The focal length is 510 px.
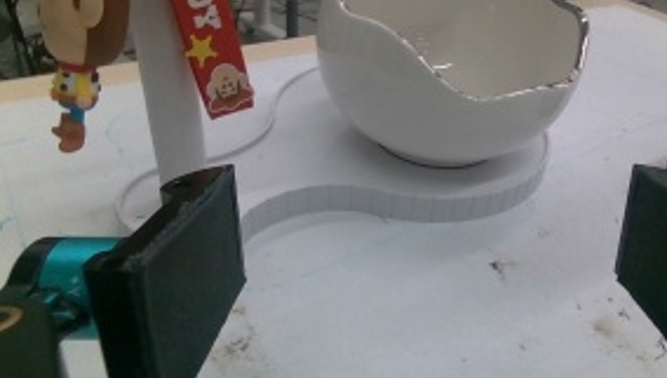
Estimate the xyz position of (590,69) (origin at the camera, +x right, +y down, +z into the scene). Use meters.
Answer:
(0.229, -0.107, 0.432)

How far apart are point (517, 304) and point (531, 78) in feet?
0.430

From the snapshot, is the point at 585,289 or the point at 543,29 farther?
the point at 543,29

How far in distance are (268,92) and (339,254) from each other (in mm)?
151

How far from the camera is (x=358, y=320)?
0.661ft

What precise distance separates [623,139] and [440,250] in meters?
0.189

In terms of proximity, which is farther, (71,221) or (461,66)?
(461,66)

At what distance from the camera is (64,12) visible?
152mm

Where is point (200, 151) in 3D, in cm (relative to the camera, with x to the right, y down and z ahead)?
(-5.5, -1.6, 22.0)

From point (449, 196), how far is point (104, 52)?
16.0 cm

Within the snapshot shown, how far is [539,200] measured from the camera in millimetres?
271

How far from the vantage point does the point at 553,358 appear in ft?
0.621

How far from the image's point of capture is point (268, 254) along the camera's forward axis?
0.228m

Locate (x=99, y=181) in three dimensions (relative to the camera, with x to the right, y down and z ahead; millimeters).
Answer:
(-114, -3, 263)

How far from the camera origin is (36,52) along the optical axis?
174.5 cm

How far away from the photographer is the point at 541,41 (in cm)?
27.0

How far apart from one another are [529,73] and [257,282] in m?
0.185

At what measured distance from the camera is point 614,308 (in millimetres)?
211

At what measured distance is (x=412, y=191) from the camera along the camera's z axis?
25.0 centimetres

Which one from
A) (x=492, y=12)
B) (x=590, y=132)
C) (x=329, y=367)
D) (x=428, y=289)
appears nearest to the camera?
(x=329, y=367)

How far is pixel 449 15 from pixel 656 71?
0.860 feet

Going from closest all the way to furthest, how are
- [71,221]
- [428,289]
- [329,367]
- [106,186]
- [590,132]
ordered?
[329,367]
[428,289]
[71,221]
[106,186]
[590,132]

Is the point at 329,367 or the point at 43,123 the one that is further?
the point at 43,123
